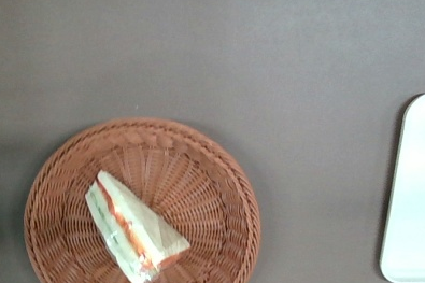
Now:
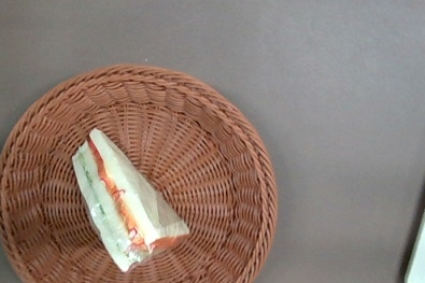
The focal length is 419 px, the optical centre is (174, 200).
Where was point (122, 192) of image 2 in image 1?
[129, 223]
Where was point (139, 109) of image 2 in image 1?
[136, 149]
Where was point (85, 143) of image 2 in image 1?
[94, 183]
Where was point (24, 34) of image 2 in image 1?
[33, 99]
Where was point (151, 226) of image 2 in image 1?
[156, 250]
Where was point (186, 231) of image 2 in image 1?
[187, 246]
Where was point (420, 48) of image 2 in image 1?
[366, 70]
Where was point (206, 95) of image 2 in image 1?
[189, 136]
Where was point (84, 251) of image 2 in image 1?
[104, 270]
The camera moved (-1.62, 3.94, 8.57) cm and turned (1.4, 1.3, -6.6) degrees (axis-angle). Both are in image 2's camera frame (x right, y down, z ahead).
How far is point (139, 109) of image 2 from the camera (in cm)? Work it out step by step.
In image 1: (136, 149)
Lens distortion: small
With the camera's turn undone = (136, 149) rotated by (-1.4, -1.3, 6.6) degrees = (132, 155)
Disparity in y = 155 - 109 = 46 px
Pixels from centre = 155 - 200 = -45 px
Depth = (focal length × move down - pixels from centre × move ahead) / disparity = (419 × 3.94 - (-45) × 8.57) / 46 = (1650.86 - (-385.65)) / 46 = 2036.51 / 46 = 44.3 cm
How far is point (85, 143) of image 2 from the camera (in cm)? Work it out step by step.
In image 1: (94, 183)
Lens distortion: small
With the camera's turn undone = (94, 183) rotated by (-1.4, -1.3, 6.6) degrees = (86, 184)
Disparity in y = 184 - 143 = 41 px
Pixels from centre = 184 - 200 = -16 px
Depth = (focal length × move down - pixels from centre × move ahead) / disparity = (419 × 3.94 - (-16) × 8.57) / 41 = (1650.86 - (-137.12)) / 41 = 1787.98 / 41 = 43.6 cm
